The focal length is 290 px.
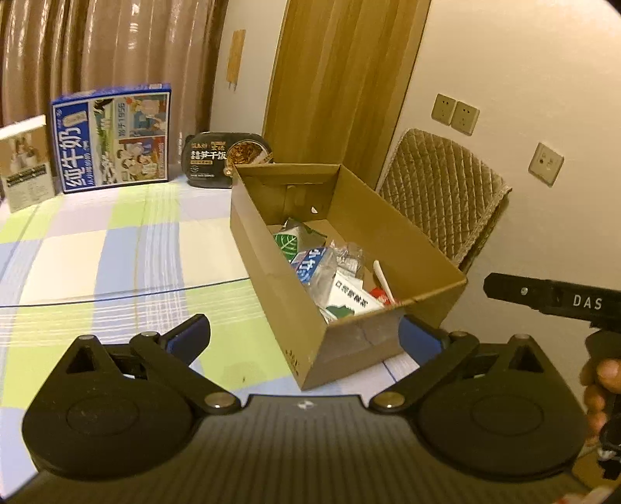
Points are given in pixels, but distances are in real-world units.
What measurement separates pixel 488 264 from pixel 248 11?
1170mm

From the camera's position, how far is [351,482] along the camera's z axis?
0.04m

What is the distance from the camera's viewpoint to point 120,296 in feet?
1.14

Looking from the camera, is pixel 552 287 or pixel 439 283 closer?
pixel 552 287

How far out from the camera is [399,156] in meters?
0.89

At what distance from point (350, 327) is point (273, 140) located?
26.47 inches

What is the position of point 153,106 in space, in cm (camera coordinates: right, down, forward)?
(-31.2, -29.0, 48.8)

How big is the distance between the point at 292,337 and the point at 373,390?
0.13m

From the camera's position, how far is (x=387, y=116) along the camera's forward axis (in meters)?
0.91

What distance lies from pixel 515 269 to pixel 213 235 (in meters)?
0.77

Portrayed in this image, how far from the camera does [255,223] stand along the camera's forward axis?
36.2 cm

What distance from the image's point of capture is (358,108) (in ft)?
2.77

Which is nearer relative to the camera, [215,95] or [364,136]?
[364,136]

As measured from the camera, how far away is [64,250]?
37.5cm

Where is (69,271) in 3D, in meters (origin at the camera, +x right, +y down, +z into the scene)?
(-0.376, 0.040, 0.347)

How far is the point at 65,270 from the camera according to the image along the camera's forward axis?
0.35m

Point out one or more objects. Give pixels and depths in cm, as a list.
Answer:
- blue milk carton [113,140]: 48.6 cm
- brown cardboard box [349,341]: 26.1 cm

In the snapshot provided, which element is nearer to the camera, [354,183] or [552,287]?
[552,287]
